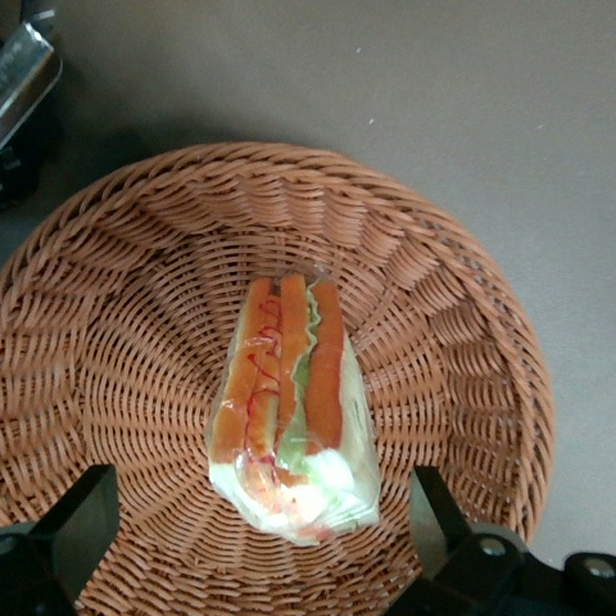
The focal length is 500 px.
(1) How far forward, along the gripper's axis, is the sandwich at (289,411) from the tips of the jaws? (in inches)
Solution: 0.5 in.
